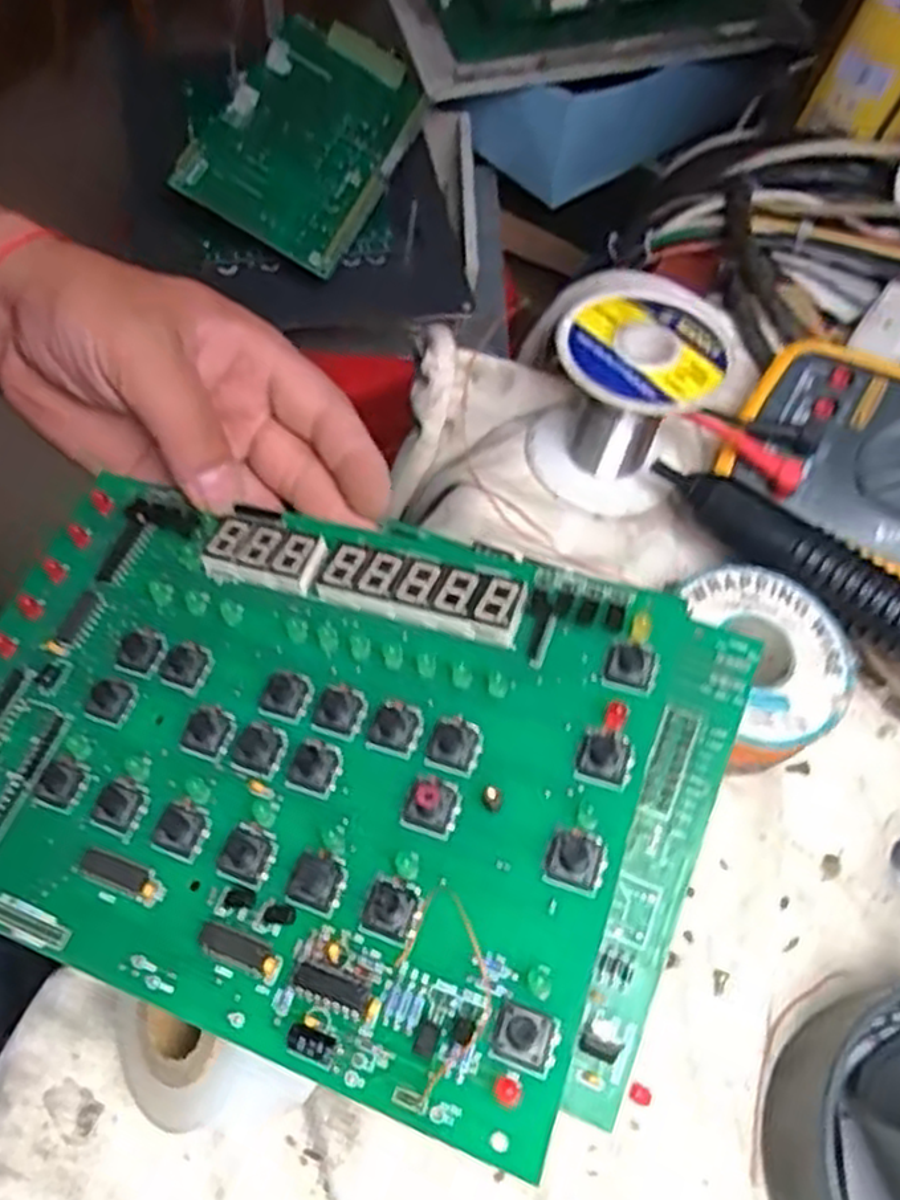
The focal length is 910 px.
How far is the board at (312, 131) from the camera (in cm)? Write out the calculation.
Opposite edges: (354, 30), (235, 227)
Physical size ≈ 15.9 cm
Size in pixels = √((354 − 235)² + (227 − 30)²) = 230 px
Depth = focal length × physical size ÷ size in pixels = 910 × 15.9 ÷ 230 = 62.9 cm
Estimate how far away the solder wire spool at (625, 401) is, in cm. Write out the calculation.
Opposite edges: (676, 283), (549, 489)
Physical size ≈ 9.8 cm
Size in pixels = √((676 − 549)² + (489 − 283)²) = 242 px
Depth = focal length × physical size ÷ size in pixels = 910 × 9.8 ÷ 242 = 36.9 cm
